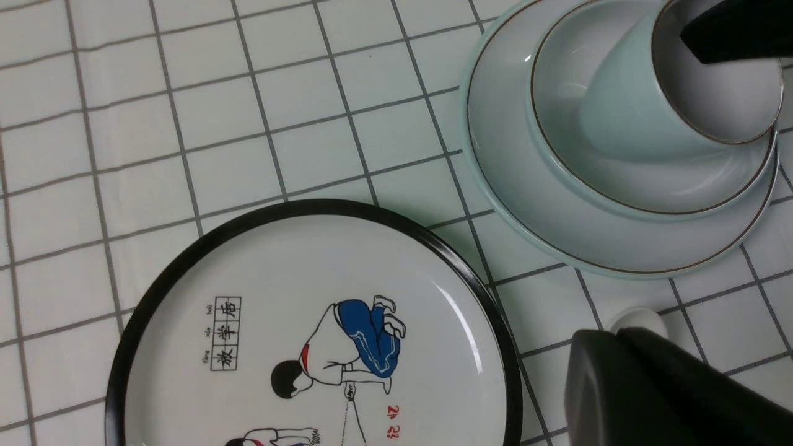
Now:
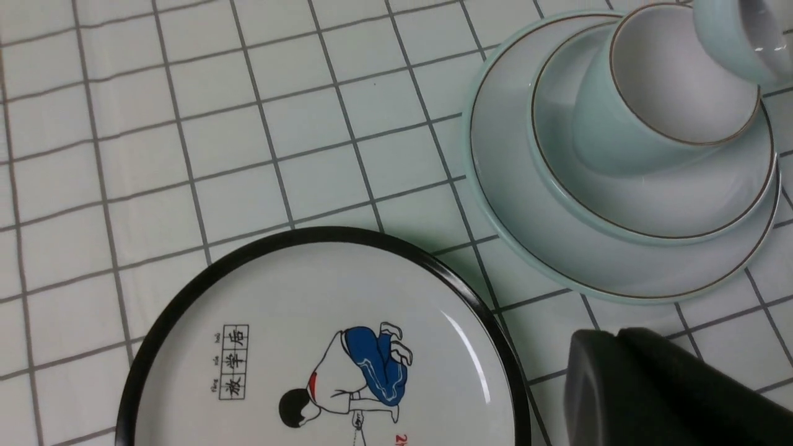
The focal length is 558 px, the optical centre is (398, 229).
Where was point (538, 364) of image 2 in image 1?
[531, 338]
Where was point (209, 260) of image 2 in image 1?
[201, 232]
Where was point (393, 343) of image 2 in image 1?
[386, 316]
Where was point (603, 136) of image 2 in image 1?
[601, 108]
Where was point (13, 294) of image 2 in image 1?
[3, 264]
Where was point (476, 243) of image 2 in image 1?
[471, 217]
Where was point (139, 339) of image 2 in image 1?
[129, 311]
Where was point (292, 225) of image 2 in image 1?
[286, 198]
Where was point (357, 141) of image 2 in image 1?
[352, 114]
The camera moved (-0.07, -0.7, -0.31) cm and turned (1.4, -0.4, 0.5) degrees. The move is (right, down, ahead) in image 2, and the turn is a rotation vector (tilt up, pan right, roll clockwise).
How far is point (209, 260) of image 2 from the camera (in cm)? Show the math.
In image 1: (201, 232)
Lens distortion: small
Corrected for the turn = (201, 232) rotated by (-1.4, 0.4, -0.5) degrees = (205, 247)
Parallax in y = 247 - 260 = -13 px
Pixels from centre = 247 - 229 = 18 px
Depth = (focal length * move down - pixels from centre * move ahead) / parallax = (558 * (-0.7) - 18 * (-0.31)) / (-13) = (-390.6 - (-5.58)) / (-13) = -385.02 / (-13) = 29.6 cm
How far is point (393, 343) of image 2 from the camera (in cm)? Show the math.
In image 1: (386, 316)
Lens distortion: small
Corrected for the turn = (386, 316) rotated by (-1.4, 0.4, -0.5) degrees = (391, 330)
Parallax in y = 330 - 343 = -13 px
Pixels from centre = 330 - 229 = 101 px
Depth = (focal length * move down - pixels from centre * move ahead) / parallax = (558 * (-0.7) - 101 * (-0.31)) / (-13) = (-390.6 - (-31.31)) / (-13) = -359.29 / (-13) = 27.6 cm
